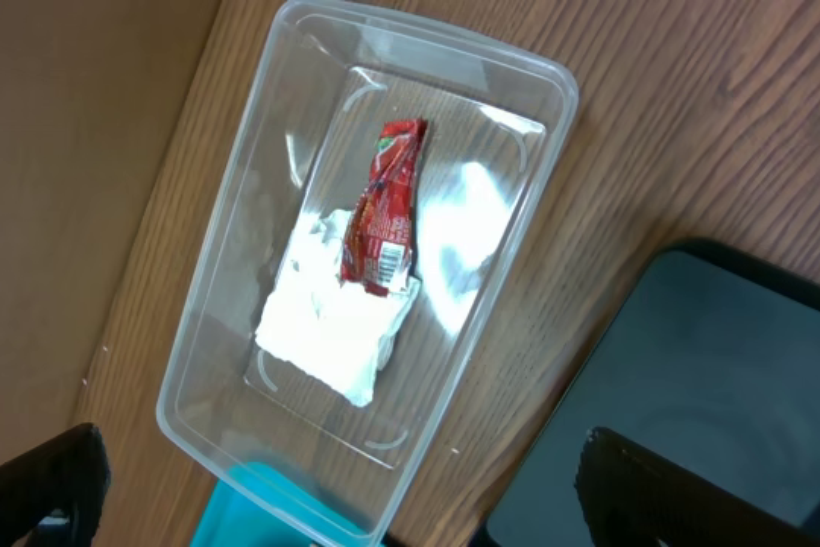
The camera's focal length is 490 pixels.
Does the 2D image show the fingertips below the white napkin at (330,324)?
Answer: Yes.
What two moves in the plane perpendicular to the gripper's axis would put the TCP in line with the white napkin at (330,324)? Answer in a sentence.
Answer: Go 1.0 cm to the left and 13.5 cm down.
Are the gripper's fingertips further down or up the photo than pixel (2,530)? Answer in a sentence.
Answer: The gripper's fingertips are further up in the photo.
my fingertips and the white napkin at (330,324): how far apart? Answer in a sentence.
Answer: Distance is 30.7 cm.
